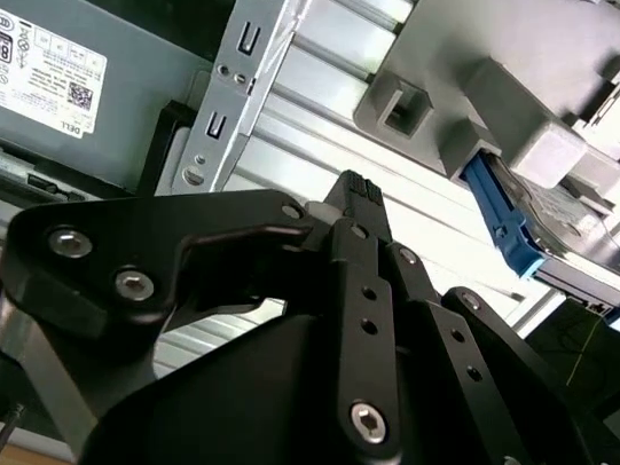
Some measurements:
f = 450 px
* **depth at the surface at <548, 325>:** 1.52 metres
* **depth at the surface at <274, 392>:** 0.07 metres
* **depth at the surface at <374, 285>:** 0.10 metres
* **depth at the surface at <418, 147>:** 0.36 metres
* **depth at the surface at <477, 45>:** 0.31 metres
